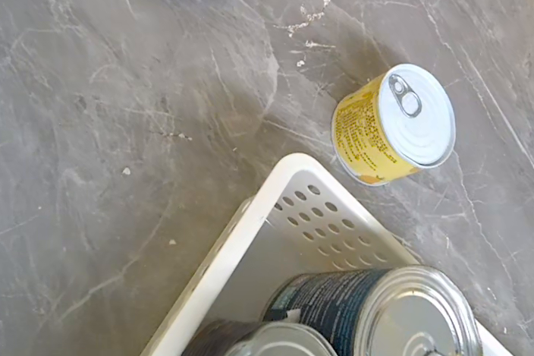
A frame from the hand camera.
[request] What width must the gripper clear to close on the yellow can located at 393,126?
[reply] 94 millimeters.
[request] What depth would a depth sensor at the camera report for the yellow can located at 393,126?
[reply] 361 millimeters.
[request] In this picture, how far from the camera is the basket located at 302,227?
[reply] 337 millimeters.
